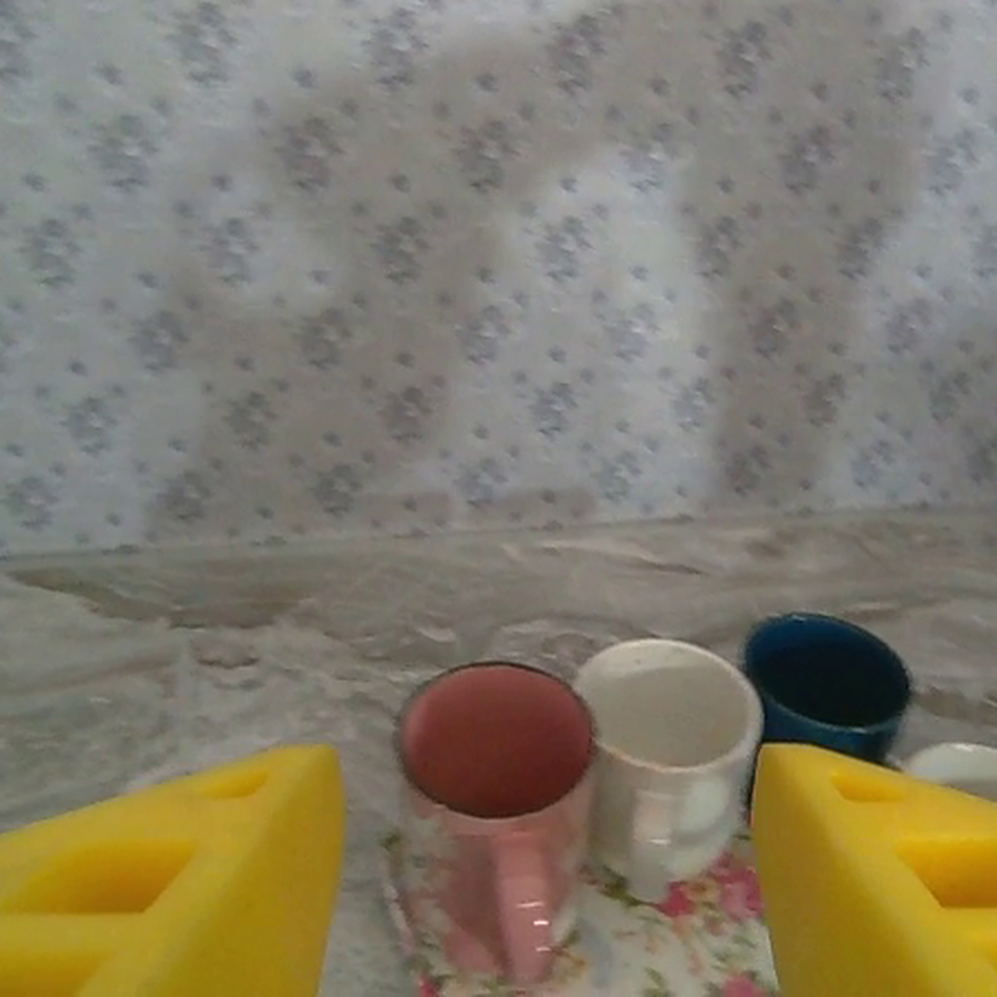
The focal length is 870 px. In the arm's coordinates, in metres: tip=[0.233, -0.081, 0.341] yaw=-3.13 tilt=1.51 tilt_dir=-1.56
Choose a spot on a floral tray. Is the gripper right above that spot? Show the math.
Floral tray: at (648, 947)
Where the gripper would land: below the picture
Error right in the picture ≈ 0.064 m
Error up in the picture ≈ 0.184 m
Picture right, in the arm's axes = (cos(yaw), sin(yaw)) = (cos(-3.13), sin(-3.13)) = (-1.000, -0.012)
Picture up, in the arm's axes = (-sin(yaw), cos(yaw)) = (0.012, -1.000)
Move = error right × picture right + error up × picture up = 0.064 × (-1.000, -0.012) + 0.184 × (0.012, -1.000) = (-0.062, -0.185) m
Goal = tip + move = (0.233, -0.081) + (-0.062, -0.185) = (0.171, -0.266) m
Length of the move = √((-0.062)² + (-0.185)²) = 0.195 m
Lined up (within 0.02 m)? 0.195 ≥ 0.02, so no
